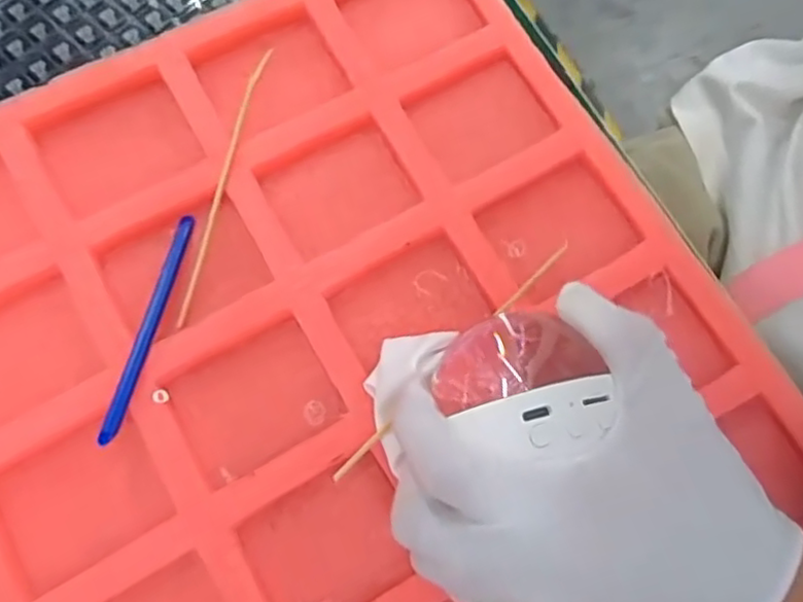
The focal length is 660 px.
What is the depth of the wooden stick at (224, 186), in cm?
30.8
